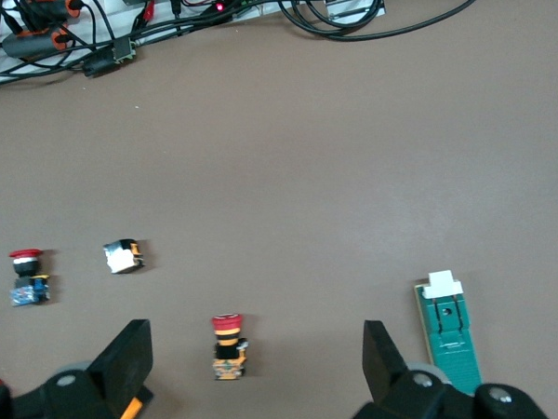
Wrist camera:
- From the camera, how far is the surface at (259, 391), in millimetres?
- Approximately 447 millimetres.
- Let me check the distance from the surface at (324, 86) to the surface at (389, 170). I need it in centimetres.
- My estimate is 14.8 centimetres.
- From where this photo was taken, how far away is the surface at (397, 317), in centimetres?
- Roughly 42.6 centimetres.
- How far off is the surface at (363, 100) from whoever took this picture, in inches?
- It's roughly 18.8 inches from the lens.
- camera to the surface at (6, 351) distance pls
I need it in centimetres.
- 53.3 centimetres or so.
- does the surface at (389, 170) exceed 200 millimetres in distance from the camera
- yes
